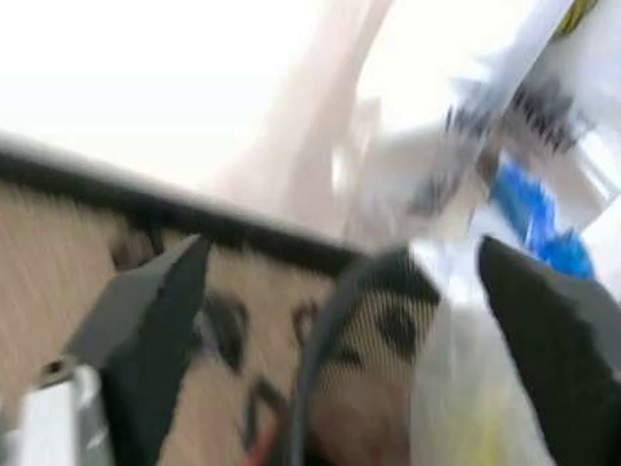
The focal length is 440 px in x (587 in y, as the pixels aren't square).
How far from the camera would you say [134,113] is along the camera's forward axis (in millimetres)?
379

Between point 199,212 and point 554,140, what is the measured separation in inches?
14.13

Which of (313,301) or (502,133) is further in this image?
(313,301)

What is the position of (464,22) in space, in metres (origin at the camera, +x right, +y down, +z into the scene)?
(0.107, -0.108, 0.306)

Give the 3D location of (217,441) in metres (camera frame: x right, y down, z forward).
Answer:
(-0.092, 0.157, 0.432)

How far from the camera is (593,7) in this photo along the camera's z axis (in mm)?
336

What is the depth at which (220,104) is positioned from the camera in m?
0.38

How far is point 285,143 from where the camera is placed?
0.43 m

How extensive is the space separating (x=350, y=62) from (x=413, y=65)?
0.212 ft

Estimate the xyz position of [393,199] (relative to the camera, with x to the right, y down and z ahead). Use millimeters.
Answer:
(71, -21, 374)

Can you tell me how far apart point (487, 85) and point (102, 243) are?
390 millimetres

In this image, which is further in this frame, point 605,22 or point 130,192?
point 130,192

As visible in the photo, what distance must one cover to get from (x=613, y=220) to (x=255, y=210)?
46.5 cm

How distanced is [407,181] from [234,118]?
159 mm

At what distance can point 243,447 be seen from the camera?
0.44m

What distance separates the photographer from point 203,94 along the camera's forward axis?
374mm

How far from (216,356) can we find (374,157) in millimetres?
243

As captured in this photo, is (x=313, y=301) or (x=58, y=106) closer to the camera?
(x=58, y=106)

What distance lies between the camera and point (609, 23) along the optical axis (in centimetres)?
33.5

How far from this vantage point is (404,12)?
313mm

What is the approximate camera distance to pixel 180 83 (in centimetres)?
36.3
